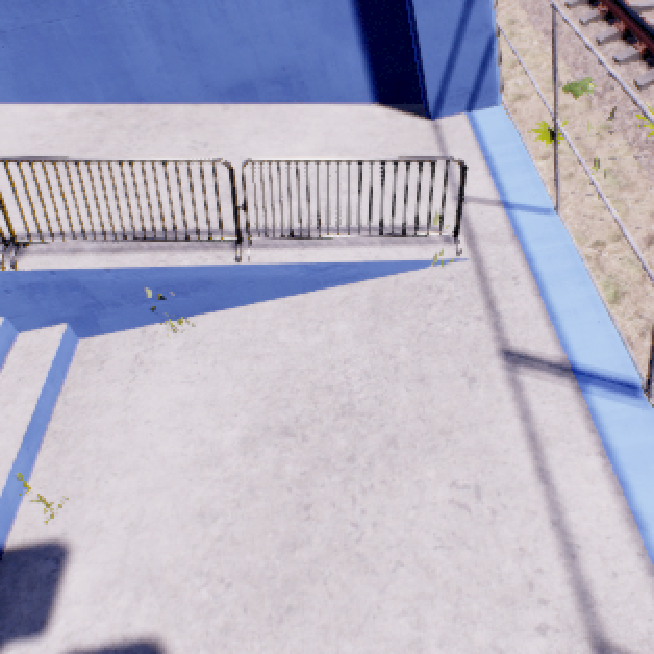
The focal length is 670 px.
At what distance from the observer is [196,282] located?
6.54 meters

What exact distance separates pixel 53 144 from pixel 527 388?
20.5ft

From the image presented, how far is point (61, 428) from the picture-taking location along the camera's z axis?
20.2 feet

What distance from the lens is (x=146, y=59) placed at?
28.0 ft

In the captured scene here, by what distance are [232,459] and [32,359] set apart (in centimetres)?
243

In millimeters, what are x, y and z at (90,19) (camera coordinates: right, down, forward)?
(-2791, -3712, 8225)

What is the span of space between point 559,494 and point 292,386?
7.84ft

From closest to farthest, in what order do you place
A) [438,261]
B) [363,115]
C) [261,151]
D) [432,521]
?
1. [432,521]
2. [438,261]
3. [261,151]
4. [363,115]

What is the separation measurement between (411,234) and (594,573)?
3.56m

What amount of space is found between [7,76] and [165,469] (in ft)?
19.6

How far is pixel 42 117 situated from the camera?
342 inches

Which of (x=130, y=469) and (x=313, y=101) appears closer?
(x=130, y=469)

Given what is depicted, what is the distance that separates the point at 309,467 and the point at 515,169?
13.9 feet

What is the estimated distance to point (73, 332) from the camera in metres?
6.93

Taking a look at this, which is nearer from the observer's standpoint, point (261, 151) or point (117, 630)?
point (117, 630)

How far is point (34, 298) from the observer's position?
6630 millimetres

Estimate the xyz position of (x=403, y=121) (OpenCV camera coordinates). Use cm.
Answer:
(103, -270, 859)

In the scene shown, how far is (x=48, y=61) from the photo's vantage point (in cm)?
857

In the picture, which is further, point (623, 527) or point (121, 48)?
point (121, 48)

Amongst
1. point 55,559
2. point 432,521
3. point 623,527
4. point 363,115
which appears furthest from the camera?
point 363,115

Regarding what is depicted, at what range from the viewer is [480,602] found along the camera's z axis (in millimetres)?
4075

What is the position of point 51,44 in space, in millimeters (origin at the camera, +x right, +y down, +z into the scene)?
(-3321, -3472, 8428)

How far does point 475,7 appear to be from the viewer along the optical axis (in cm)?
762
